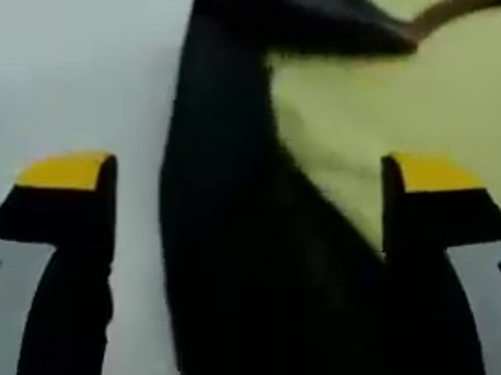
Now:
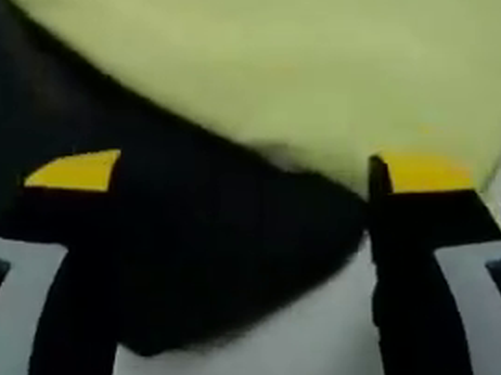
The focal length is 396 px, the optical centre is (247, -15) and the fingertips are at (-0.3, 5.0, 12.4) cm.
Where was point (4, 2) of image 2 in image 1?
[278, 148]
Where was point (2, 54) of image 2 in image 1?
[277, 206]
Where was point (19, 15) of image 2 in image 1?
[289, 168]
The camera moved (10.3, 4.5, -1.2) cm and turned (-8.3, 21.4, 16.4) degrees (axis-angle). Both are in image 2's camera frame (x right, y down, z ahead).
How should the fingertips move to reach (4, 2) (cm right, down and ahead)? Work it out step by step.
Same point in image 1: (278, 148)
Lens distortion: too large to triangulate
Depth ≈ 20.5 cm
Right of the camera ≈ -14.6 cm
Down from the camera ≈ 1.0 cm
Offset = (right, down, depth) - fingertips = (-14.6, 1.0, 20.5) - (-0.3, 5.0, 12.4) = (-14.3, -4.0, 8.1) cm
Is that point where the fingertips would close? no
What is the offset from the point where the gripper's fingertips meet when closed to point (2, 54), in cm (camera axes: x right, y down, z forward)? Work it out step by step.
Same point in image 1: (277, 206)
Lens distortion: too large to triangulate
Depth ≈ 17.1 cm
Right of the camera ≈ -12.4 cm
Down from the camera ≈ 3.5 cm
Offset = (right, down, depth) - fingertips = (-12.4, 3.5, 17.1) - (-0.3, 5.0, 12.4) = (-12.1, -1.5, 4.7) cm
Is that point where the fingertips would close? no
